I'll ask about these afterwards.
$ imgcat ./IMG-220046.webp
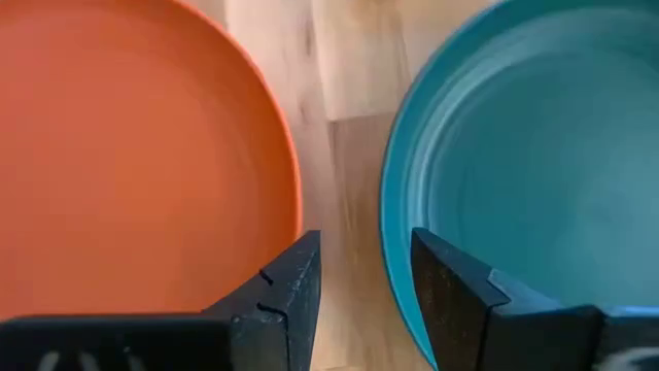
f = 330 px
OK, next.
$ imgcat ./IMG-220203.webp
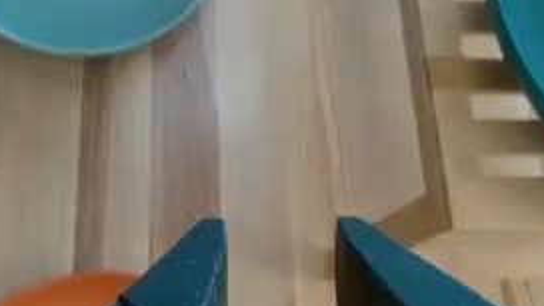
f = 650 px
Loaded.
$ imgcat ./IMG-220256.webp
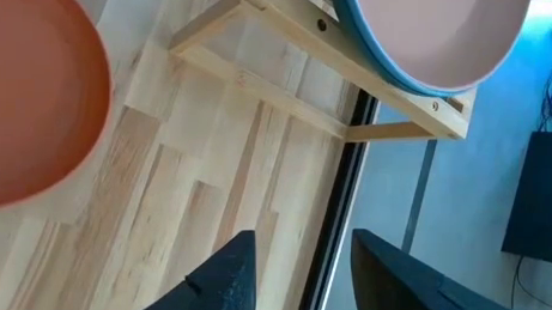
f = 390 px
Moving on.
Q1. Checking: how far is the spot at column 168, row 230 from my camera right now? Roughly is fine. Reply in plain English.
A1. Estimated at 15 inches.

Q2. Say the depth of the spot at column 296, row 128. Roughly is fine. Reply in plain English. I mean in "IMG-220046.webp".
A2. 7 inches from the camera.

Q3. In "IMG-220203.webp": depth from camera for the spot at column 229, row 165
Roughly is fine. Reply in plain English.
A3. That's 16 inches.

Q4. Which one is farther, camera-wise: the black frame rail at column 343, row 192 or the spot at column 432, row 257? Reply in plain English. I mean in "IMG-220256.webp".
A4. Farther: the spot at column 432, row 257

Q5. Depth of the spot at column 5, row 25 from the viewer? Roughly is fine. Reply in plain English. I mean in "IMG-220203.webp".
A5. Maybe 16 inches.

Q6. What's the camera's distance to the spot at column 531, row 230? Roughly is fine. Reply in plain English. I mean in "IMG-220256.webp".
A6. Around 95 inches.

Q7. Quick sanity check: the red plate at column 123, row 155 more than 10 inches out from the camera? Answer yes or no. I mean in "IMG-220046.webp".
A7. No.

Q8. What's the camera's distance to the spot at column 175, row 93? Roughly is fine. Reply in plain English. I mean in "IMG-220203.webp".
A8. Its depth is about 17 inches.

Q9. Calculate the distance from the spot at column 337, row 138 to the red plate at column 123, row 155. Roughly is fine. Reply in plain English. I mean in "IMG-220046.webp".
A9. They're about 4 inches apart.

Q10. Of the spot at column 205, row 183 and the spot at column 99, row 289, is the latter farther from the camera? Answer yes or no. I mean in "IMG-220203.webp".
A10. No.

